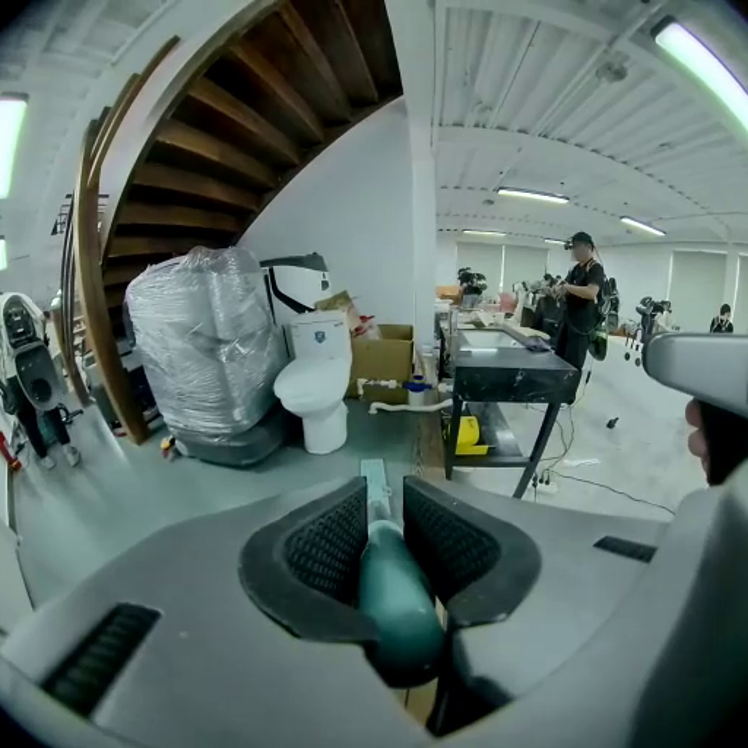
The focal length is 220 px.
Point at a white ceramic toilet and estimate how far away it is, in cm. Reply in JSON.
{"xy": [310, 387], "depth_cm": 106.6}
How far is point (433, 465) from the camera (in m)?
1.162
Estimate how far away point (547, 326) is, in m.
2.702
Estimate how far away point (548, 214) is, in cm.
385.3
